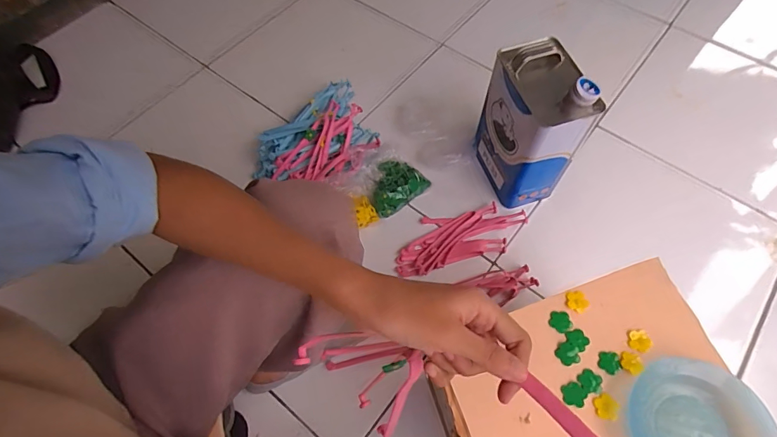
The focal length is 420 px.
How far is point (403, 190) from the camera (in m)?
0.782
